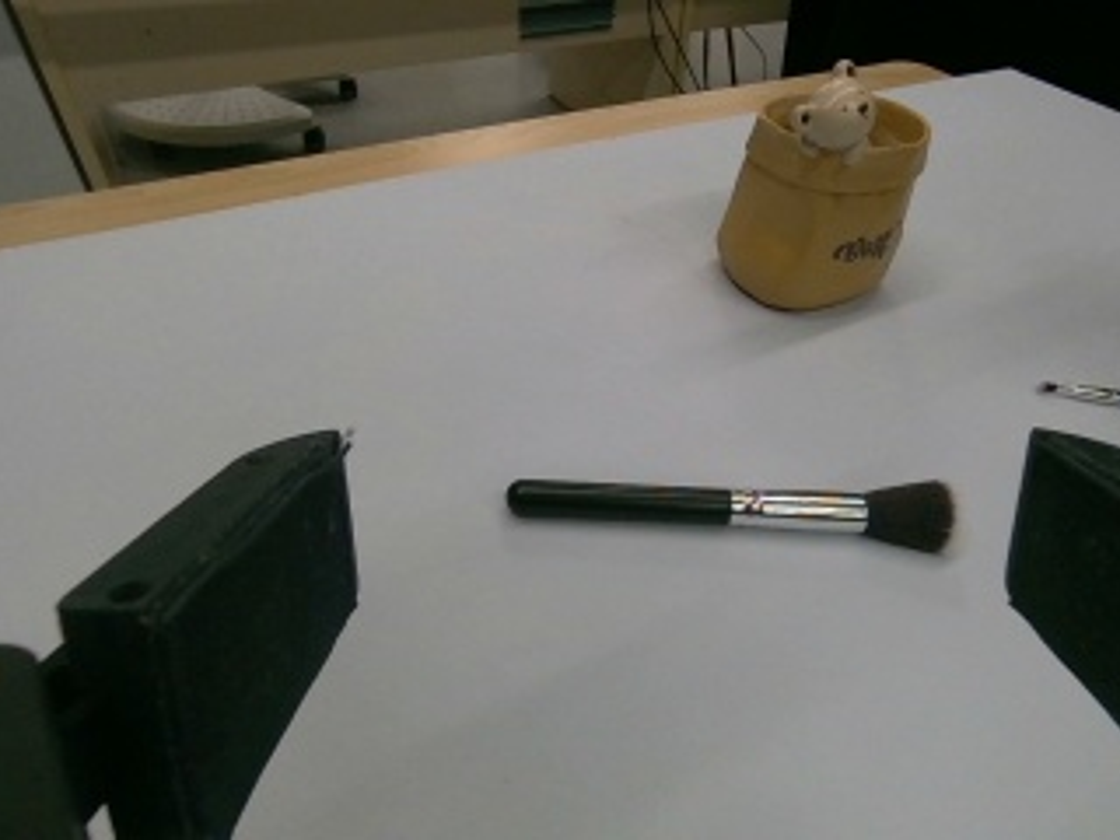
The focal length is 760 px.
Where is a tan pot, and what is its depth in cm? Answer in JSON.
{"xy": [817, 211], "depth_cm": 31.9}
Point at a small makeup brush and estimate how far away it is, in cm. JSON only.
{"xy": [897, 516], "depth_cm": 25.0}
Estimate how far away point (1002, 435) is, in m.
0.299
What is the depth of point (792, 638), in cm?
22.6
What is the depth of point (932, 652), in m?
0.225
